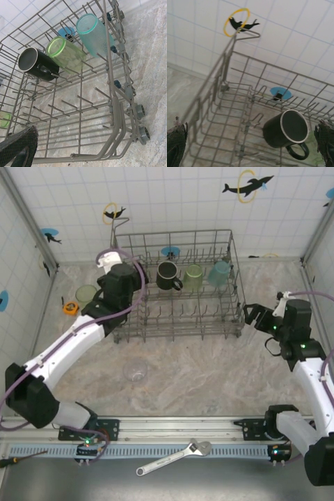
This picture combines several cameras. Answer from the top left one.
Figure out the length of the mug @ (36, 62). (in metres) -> 0.125 metres.
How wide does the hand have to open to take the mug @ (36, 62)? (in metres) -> 0.075 metres.
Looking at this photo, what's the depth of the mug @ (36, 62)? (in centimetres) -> 38.6 centimetres.
